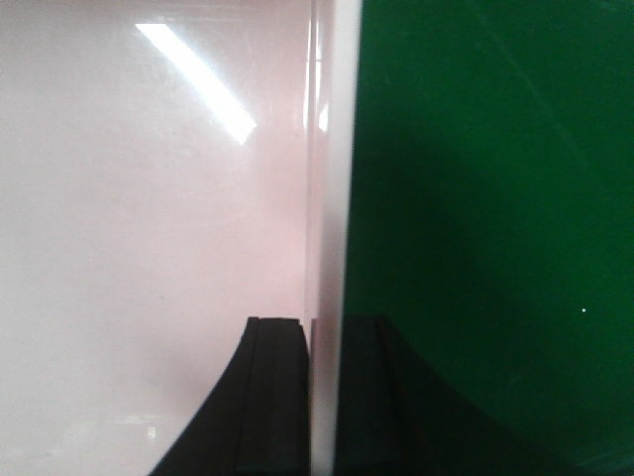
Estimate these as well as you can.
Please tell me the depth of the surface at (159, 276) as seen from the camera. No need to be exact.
0.20 m.
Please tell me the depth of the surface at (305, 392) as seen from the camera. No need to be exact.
0.08 m.
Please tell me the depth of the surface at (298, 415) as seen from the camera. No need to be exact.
0.08 m.
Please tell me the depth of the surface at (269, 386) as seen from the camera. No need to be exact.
0.08 m.
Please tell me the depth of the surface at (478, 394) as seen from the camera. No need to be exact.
0.26 m.
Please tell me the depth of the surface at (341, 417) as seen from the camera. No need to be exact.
0.08 m.
